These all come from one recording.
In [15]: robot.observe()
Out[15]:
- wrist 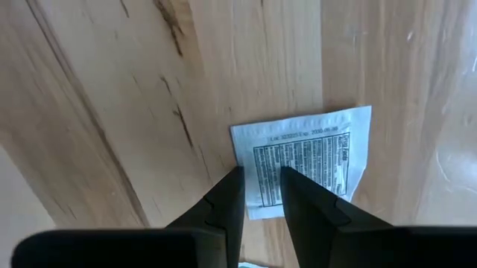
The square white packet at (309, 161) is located 0.8 in from the end effector's fingertips.
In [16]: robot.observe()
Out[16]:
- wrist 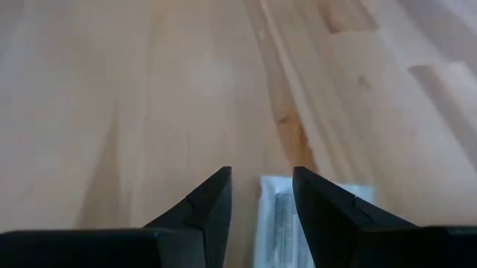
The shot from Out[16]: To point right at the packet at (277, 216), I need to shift 0.2 in to the right and 0.7 in down.
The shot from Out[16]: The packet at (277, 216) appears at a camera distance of 4.4 in.
